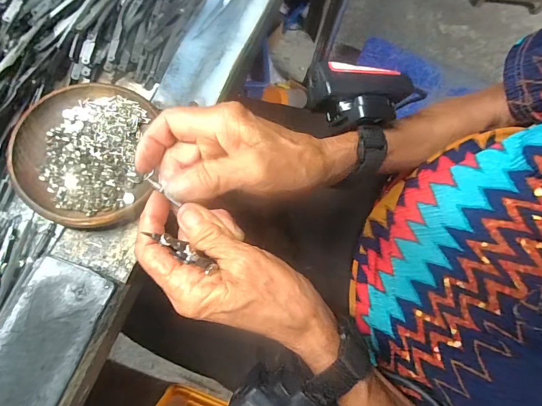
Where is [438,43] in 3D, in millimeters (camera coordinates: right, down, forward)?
(556, -532, 1228)

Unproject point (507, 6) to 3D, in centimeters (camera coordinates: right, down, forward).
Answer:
(82.7, -69.1, 131.0)

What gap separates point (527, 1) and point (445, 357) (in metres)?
1.481

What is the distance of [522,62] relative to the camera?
0.882 ft

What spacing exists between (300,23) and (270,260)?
1.169 metres

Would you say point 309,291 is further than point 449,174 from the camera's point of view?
No

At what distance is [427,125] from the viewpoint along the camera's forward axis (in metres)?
0.283

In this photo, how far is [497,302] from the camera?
0.728 feet

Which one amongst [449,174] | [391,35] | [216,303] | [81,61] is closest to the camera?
[216,303]

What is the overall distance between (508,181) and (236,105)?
0.583 ft

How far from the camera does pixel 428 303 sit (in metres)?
0.266

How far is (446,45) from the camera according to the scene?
4.047 ft

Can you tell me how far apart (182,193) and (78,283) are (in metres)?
0.100

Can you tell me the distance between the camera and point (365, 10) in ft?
4.031

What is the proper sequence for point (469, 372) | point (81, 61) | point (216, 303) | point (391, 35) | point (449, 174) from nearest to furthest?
point (216, 303)
point (469, 372)
point (449, 174)
point (81, 61)
point (391, 35)

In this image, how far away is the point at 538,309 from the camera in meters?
0.196

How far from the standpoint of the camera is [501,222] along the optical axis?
0.739 ft

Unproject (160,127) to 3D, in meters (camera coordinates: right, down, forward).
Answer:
(-0.071, -0.048, 0.224)

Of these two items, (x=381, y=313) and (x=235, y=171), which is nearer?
(x=235, y=171)

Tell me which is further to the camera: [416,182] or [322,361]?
[416,182]

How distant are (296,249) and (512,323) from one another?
210 millimetres

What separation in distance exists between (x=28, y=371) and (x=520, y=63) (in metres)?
0.394

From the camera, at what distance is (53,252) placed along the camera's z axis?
0.253 m
